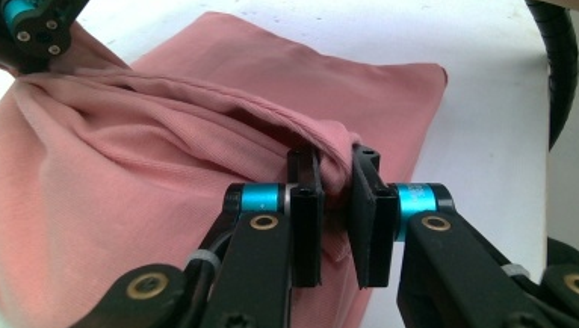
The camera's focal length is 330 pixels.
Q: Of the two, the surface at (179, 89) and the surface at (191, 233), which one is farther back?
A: The surface at (179, 89).
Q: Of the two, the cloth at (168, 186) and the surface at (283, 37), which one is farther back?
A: The surface at (283, 37).
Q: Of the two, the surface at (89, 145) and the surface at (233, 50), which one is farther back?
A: The surface at (233, 50).
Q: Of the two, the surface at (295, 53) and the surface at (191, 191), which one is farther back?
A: The surface at (295, 53).
